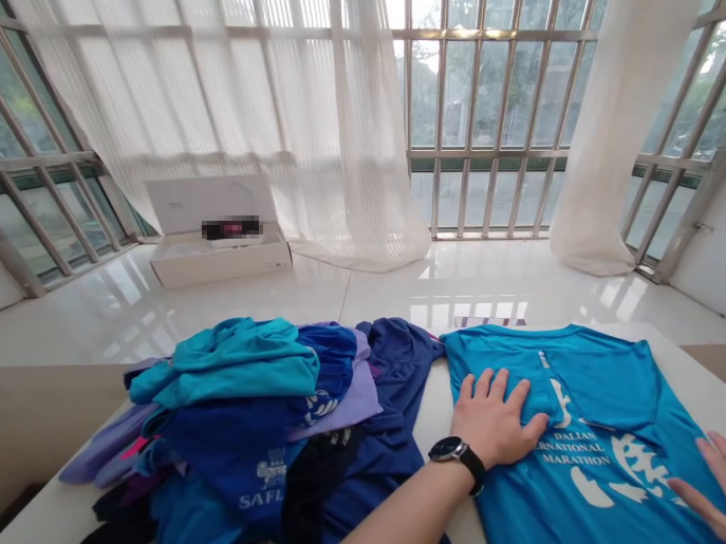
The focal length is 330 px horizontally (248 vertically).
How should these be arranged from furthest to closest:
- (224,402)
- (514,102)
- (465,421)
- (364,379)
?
(514,102), (364,379), (465,421), (224,402)

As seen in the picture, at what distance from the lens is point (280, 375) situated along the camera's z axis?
408 mm

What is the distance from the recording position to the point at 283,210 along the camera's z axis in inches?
47.87

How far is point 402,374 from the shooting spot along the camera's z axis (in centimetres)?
54.1

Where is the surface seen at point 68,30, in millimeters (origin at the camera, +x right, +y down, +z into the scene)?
(-725, -792, 831)

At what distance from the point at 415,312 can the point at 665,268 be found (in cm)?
98.7

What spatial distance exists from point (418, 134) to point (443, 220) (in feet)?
1.344

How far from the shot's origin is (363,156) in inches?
38.54

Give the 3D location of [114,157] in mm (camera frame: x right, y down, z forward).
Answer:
(-764, -476, 1088)

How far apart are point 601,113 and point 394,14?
0.668m

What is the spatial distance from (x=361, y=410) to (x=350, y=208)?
2.614 ft

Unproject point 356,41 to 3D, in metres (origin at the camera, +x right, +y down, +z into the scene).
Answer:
(-0.019, -0.809, 0.791)

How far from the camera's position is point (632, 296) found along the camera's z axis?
961mm

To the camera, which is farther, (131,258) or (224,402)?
(131,258)

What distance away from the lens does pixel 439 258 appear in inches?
51.66

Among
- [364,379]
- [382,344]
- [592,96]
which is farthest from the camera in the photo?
[592,96]

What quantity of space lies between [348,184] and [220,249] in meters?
0.502

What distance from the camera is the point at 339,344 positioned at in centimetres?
51.4

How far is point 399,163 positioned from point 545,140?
0.518 meters

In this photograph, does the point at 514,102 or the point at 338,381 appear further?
the point at 514,102

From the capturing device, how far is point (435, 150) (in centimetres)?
101.3

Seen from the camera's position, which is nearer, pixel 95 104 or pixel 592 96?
pixel 592 96

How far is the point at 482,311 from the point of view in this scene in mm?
1538
